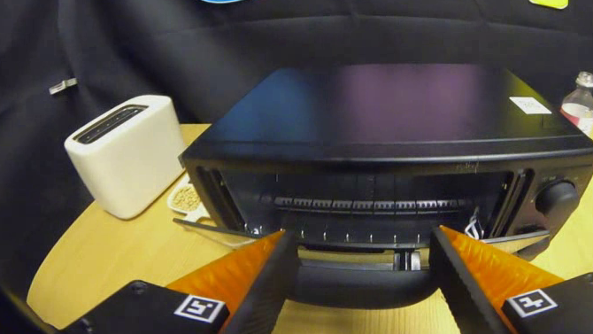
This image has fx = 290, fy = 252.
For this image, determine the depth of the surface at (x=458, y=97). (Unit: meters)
0.218

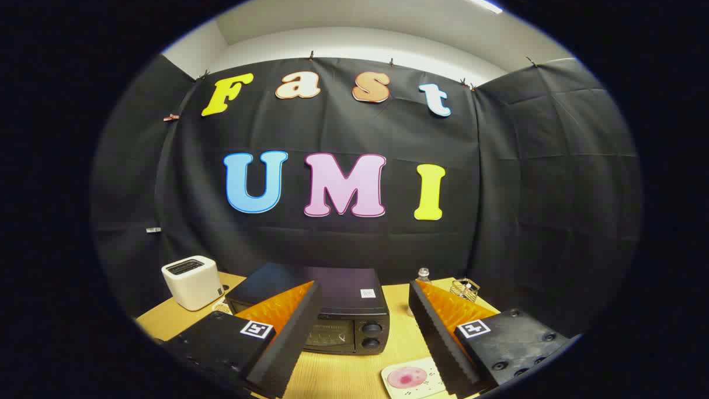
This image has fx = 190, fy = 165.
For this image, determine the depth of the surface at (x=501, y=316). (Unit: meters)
0.054

